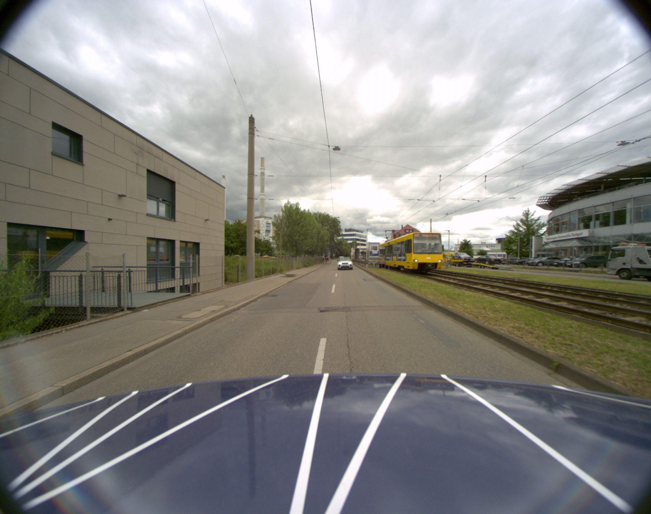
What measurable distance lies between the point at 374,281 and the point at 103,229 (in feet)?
47.7

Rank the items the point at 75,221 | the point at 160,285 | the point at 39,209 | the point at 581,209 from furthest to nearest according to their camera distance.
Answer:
1. the point at 581,209
2. the point at 160,285
3. the point at 75,221
4. the point at 39,209

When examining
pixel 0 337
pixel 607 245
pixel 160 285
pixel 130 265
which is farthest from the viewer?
pixel 607 245

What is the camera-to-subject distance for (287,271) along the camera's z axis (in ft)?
81.4

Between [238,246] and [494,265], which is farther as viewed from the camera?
[238,246]

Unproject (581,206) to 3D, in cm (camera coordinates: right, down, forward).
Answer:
(3809, -797, 3424)

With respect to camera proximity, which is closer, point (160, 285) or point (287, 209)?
point (160, 285)

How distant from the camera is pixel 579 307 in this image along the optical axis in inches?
290

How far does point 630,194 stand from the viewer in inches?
1103

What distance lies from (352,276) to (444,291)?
10.8 meters

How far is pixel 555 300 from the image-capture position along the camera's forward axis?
29.0 feet

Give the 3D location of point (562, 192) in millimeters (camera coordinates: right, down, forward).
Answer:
(39429, -11234, 38195)

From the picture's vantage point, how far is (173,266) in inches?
526

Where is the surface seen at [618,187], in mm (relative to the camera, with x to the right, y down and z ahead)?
(45128, -11223, 35398)

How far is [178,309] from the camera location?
741 centimetres

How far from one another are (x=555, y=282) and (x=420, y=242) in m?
8.52

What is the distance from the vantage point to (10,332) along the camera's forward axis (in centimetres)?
557

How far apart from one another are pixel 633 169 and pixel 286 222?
44.9 meters

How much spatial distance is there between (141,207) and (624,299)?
68.3ft

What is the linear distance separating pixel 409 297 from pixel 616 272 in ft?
69.1

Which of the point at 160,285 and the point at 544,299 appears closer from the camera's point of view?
the point at 544,299

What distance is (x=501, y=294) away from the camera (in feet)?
35.0

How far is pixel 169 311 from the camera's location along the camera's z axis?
7.13 meters
